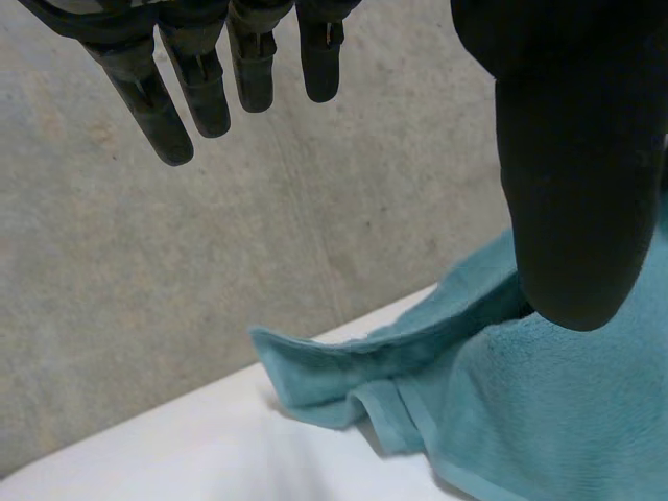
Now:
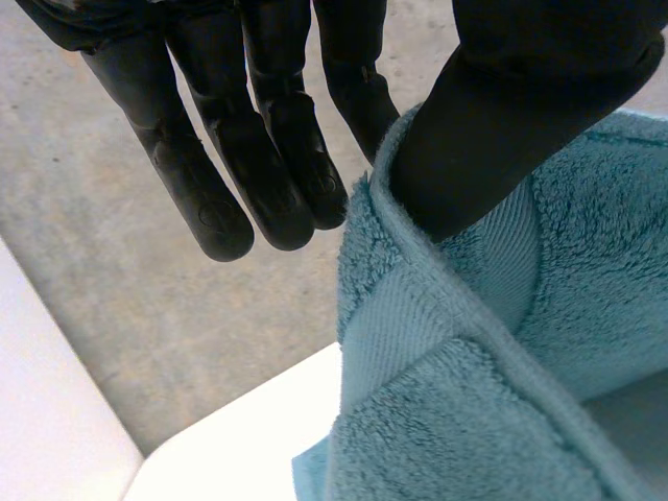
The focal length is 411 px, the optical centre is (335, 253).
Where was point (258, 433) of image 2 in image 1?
[125, 481]
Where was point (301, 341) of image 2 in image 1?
[194, 371]
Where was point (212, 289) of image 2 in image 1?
[101, 305]
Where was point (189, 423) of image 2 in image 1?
[50, 450]
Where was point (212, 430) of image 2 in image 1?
[75, 465]
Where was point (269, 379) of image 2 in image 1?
[154, 407]
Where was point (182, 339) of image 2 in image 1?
[56, 357]
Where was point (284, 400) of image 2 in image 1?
[163, 440]
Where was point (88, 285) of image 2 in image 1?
out of view
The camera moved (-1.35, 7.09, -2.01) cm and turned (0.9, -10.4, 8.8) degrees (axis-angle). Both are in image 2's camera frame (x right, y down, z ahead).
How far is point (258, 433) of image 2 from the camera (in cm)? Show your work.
Same point in image 1: (125, 481)
Lens distortion: small
Corrected for the turn = (125, 481) rotated by (-0.9, 10.4, -8.8) degrees = (245, 497)
Parallax in y = 497 − 433 = 64 px
Pixels from centre = 497 − 253 = 244 px
Depth = (focal length × move down − pixels from centre × move ahead) / parallax = (411 × 7.09 − 244 × (-2.01)) / 64 = (2913.99 − (-490.44)) / 64 = 3404.43 / 64 = 53.2 cm
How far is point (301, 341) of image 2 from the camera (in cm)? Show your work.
Same point in image 1: (194, 371)
Lens distortion: small
Corrected for the turn = (194, 371) rotated by (-0.9, 10.4, -8.8) degrees = (292, 387)
Parallax in y = 387 − 341 = 46 px
Pixels from centre = 387 − 253 = 134 px
Depth = (focal length × move down − pixels from centre × move ahead) / parallax = (411 × 7.09 − 134 × (-2.01)) / 46 = (2913.99 − (-269.34)) / 46 = 3183.33 / 46 = 69.2 cm
